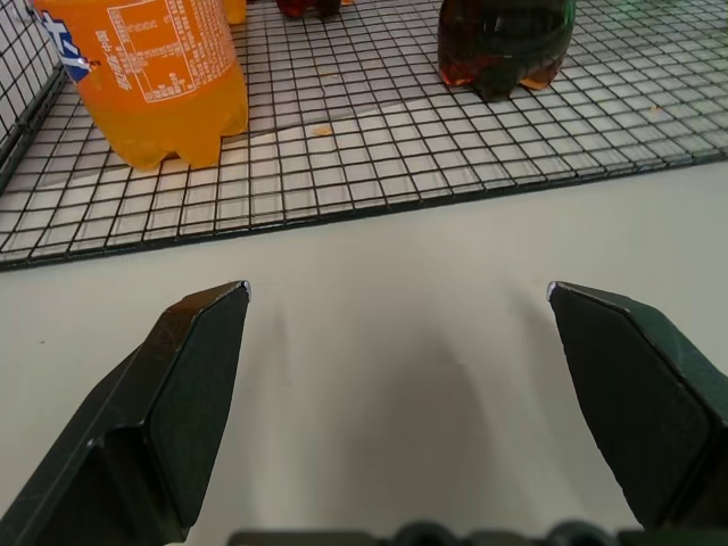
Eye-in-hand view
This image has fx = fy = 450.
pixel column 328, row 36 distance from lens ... 289 millimeters
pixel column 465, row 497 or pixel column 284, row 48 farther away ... Pixel column 284, row 48
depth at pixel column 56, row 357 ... 143 millimeters
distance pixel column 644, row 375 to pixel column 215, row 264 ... 139 millimeters
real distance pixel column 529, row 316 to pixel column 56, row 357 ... 153 millimeters
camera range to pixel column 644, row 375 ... 71 millimeters
